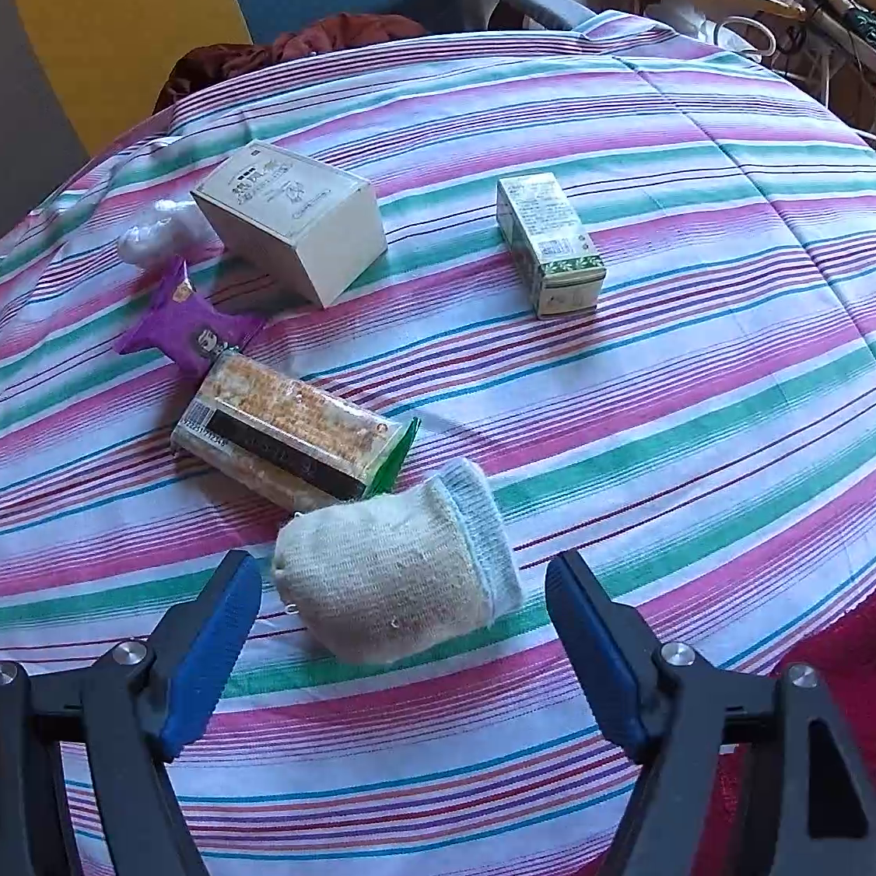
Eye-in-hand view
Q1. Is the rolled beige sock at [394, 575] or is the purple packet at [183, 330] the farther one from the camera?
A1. purple packet

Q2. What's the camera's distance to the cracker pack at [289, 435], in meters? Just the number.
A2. 0.191

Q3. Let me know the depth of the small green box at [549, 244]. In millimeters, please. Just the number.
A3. 197

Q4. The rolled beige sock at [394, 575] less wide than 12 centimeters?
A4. yes

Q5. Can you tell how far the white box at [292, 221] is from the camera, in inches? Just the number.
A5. 7.9

